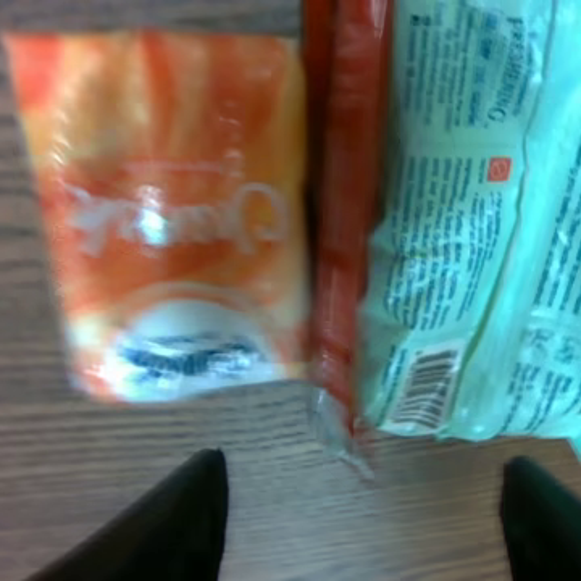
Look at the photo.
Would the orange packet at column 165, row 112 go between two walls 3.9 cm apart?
No
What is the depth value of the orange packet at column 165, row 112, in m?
0.095 m
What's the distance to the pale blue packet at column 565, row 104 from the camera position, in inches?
4.0 in
